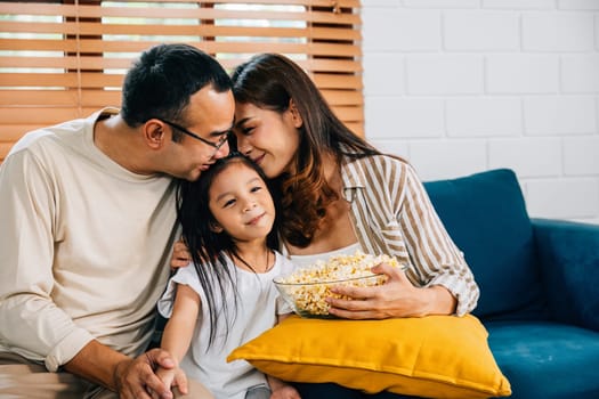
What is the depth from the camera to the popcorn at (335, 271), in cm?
155.9
